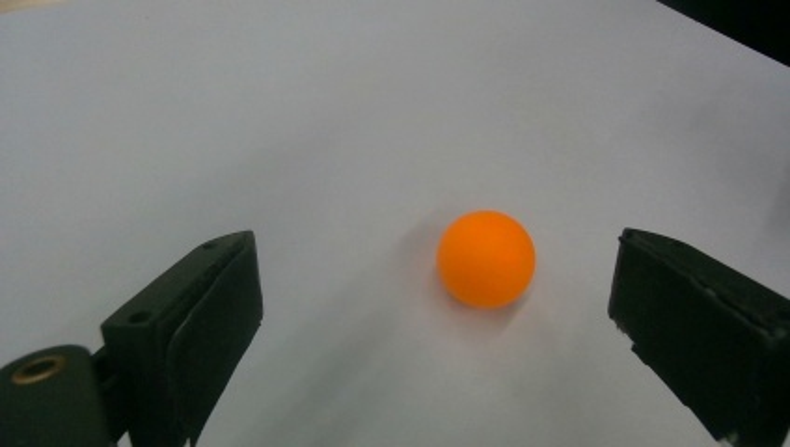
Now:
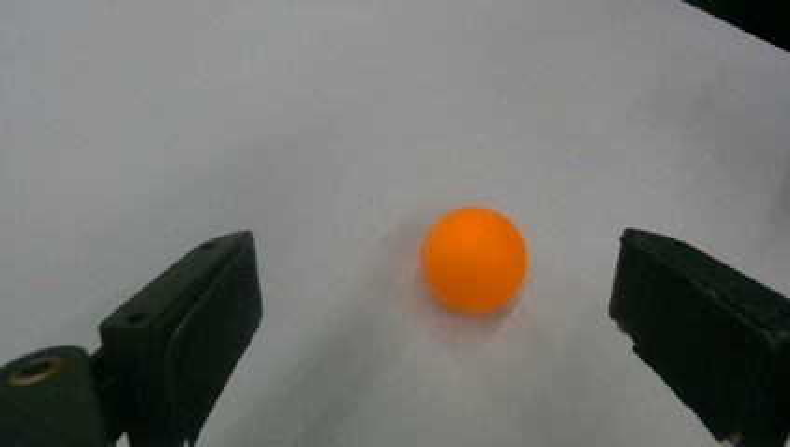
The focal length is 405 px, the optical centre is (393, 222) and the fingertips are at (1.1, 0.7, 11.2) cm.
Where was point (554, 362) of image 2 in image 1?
[559, 356]
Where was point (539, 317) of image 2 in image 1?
[546, 313]
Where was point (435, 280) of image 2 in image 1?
[449, 279]
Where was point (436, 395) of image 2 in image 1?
[448, 387]
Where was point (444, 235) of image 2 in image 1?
[457, 237]
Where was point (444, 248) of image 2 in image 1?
[458, 249]
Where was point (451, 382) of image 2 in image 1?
[462, 374]
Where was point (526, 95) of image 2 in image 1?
[533, 106]
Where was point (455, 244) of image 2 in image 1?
[468, 245]
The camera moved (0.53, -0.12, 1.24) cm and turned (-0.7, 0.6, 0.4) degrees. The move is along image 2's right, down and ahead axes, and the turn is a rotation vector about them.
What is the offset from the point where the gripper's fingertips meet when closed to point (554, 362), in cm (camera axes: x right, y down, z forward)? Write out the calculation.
Same point in image 1: (559, 356)
Lens distortion: small
With the camera's turn undone = (559, 356) rotated by (0.7, -0.6, -0.4) degrees = (554, 349)
Shift in y = 349 - 362 = -13 px
Pixels from centre = 349 - 222 = 127 px
Depth = (focal length · move down - pixels from centre · move ahead) / shift = (405 · (-0.12) - 127 · 1.24) / (-13) = (-48.6 - 157.48) / (-13) = -206.08 / (-13) = 15.9 cm
Right of the camera = (x - centre x) · depth / focal length = (554 - 393) · 15.9 / 405 = 6.3 cm
Down from the camera = (y - centre y) · depth / focal length = (362 - 222) · 15.9 / 405 = 5.5 cm
From the fingertips = (right, down, depth) - fingertips = (6.3, 5.5, 15.9) - (1.1, 0.7, 11.2) = (5.2, 4.8, 4.7) cm
Between the fingers? no
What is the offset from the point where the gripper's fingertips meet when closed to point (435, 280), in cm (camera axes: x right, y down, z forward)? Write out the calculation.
Same point in image 1: (449, 279)
Lens distortion: small
With the camera's turn undone = (449, 279) rotated by (0.7, -0.6, -0.4) degrees = (445, 274)
Shift in x = 445 - 435 = 10 px
Pixels from centre = 445 - 393 = 52 px
Depth = (focal length · move right - pixels from centre · move ahead) / shift = (405 · 0.53 - 52 · 1.24) / 10 = (214.65 - 64.48) / 10 = 150.17 / 10 = 15.0 cm
Right of the camera = (x - centre x) · depth / focal length = (435 - 393) · 15.0 / 405 = 1.6 cm
Down from the camera = (y - centre y) · depth / focal length = (280 - 222) · 15.0 / 405 = 2.1 cm
From the fingertips = (right, down, depth) - fingertips = (1.6, 2.1, 15.0) - (1.1, 0.7, 11.2) = (0.5, 1.4, 3.8) cm
Between the fingers? no
